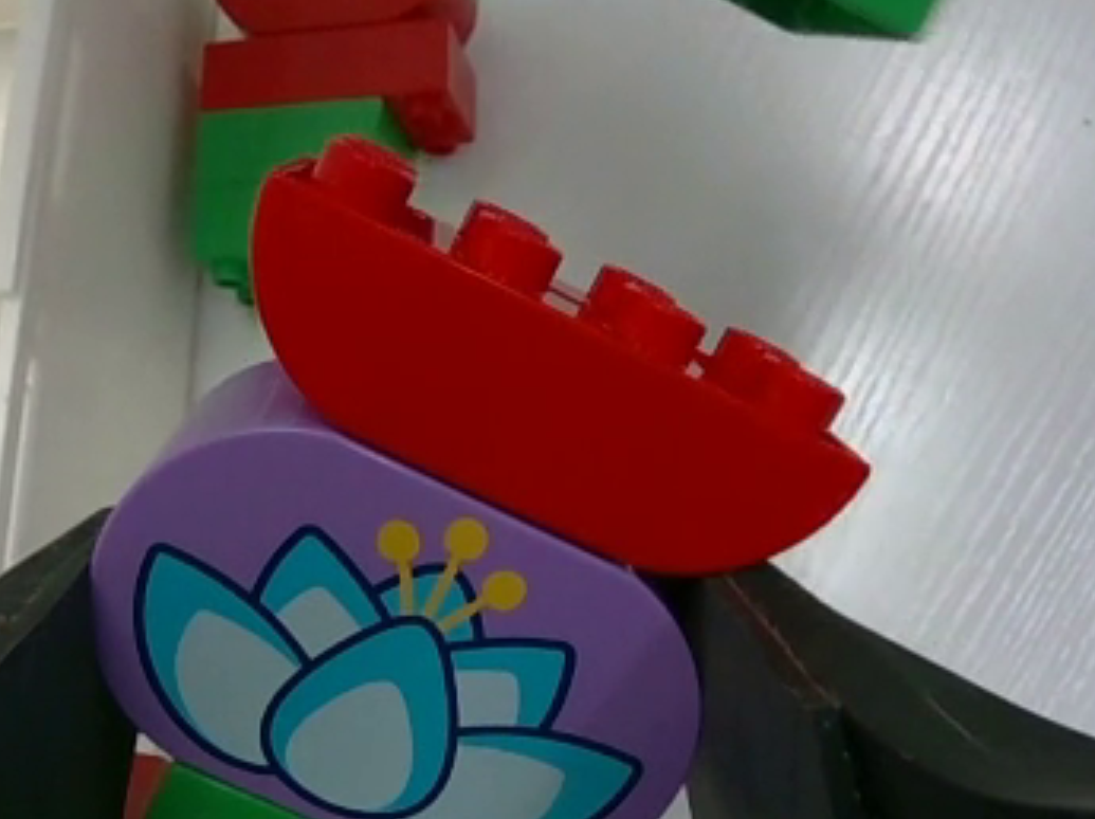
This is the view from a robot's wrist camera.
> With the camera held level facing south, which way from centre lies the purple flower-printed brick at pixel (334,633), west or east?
East
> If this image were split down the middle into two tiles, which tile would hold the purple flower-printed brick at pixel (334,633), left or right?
Left
